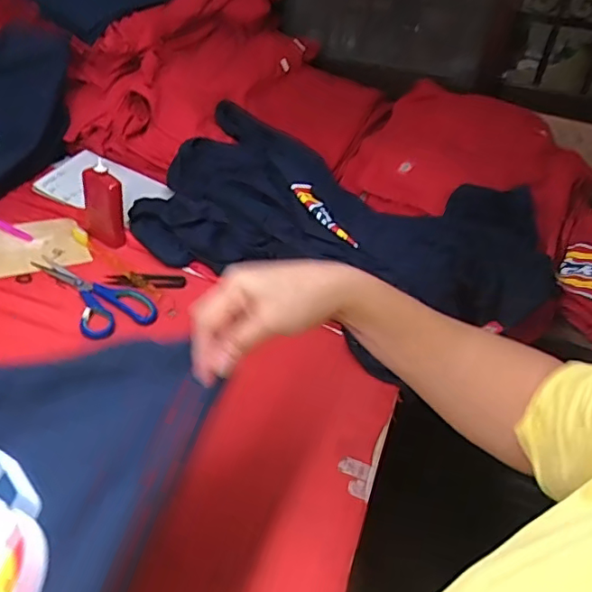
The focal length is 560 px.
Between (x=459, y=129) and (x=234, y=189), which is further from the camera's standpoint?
(x=459, y=129)

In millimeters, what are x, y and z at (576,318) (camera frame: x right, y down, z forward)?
(427, 34, 850)

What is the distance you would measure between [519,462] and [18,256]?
25.06 inches

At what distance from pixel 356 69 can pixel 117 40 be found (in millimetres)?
459

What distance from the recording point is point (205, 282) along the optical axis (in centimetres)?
73.1

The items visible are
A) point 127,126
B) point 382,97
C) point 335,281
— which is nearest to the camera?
point 335,281

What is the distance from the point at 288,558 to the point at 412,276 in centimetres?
38.8

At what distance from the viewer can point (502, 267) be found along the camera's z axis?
77.4 centimetres

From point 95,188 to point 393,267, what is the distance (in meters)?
0.404

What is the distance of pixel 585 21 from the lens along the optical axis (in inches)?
44.13

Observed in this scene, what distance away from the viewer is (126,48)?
84.3 centimetres

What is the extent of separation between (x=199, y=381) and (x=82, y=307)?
1.028 feet

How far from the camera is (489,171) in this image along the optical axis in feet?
3.444

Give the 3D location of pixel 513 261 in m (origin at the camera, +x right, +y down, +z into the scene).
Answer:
(0.304, -0.048, 0.777)

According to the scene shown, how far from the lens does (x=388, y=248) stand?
725 millimetres

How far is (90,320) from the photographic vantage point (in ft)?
2.118

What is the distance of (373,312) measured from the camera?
41.5cm

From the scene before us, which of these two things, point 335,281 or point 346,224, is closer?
point 335,281

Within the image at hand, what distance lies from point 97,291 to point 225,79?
592mm

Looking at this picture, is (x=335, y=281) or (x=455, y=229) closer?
(x=335, y=281)

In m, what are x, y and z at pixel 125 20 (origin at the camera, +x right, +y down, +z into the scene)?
(-0.266, -0.431, 0.873)

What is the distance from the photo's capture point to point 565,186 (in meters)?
1.086

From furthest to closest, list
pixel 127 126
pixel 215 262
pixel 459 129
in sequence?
pixel 459 129 > pixel 127 126 > pixel 215 262
